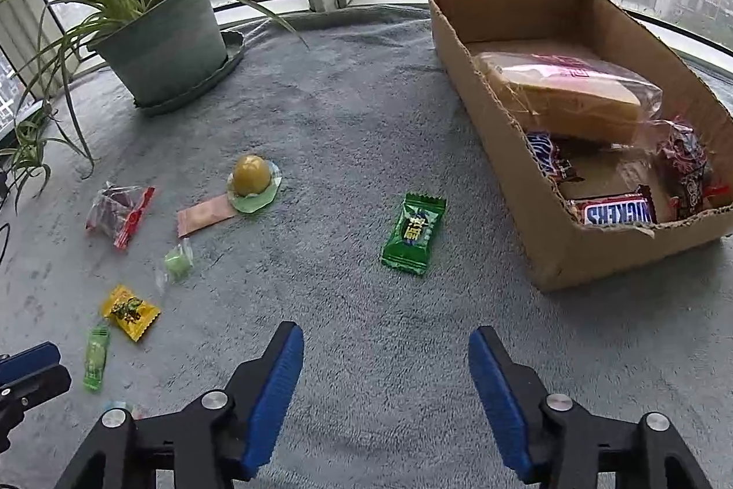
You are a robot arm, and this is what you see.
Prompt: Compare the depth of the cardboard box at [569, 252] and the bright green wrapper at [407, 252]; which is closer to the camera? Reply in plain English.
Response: Between the cardboard box at [569, 252] and the bright green wrapper at [407, 252], the one more in the foreground is the cardboard box.

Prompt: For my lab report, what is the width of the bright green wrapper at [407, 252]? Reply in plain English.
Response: The bright green wrapper at [407, 252] measures 0.021 meters across.

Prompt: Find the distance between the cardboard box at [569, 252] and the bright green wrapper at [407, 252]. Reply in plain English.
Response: In the real scene, the cardboard box at [569, 252] and the bright green wrapper at [407, 252] are separated by 0.086 meters, point to point.

